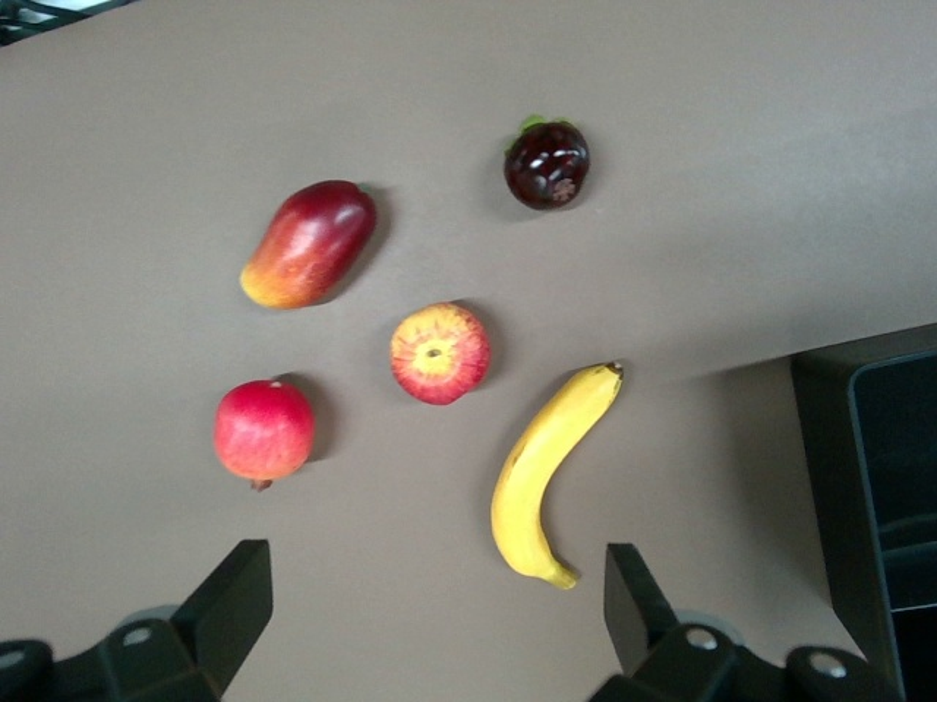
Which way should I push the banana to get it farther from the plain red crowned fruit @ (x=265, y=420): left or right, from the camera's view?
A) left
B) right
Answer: B) right
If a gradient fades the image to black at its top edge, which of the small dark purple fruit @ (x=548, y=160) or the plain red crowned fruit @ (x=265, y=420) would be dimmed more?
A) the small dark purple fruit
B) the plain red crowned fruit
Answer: A) the small dark purple fruit
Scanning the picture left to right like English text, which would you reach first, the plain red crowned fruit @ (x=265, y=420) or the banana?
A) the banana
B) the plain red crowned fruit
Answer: B) the plain red crowned fruit
